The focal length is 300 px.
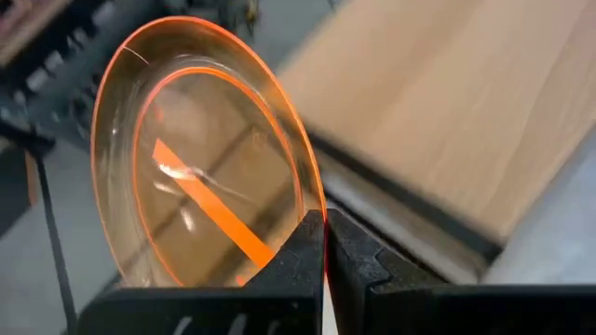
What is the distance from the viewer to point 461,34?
7.97 inches

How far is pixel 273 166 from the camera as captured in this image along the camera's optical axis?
130mm

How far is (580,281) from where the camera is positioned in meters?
0.225

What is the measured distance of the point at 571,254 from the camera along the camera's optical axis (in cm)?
23.5

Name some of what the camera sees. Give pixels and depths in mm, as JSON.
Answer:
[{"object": "shelf board", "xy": [447, 103], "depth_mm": 184}]

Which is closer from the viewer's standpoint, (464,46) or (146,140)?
(146,140)

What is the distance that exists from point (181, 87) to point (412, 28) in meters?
0.175

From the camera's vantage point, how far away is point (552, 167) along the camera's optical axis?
0.143 meters

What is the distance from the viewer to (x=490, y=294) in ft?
0.114

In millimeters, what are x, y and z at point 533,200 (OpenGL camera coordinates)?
(110, -14, -140)

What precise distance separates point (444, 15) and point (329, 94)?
0.100 m

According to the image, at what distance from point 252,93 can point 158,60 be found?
0.061 metres

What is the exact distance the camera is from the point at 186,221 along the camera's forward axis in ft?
0.499

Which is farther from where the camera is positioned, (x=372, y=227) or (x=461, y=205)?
(x=372, y=227)

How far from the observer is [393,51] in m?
0.224

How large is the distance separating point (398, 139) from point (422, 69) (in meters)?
0.056

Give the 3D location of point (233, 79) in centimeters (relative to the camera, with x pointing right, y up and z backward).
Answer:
(-3.1, 4.2, -13.8)

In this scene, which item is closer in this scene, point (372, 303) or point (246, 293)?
point (246, 293)
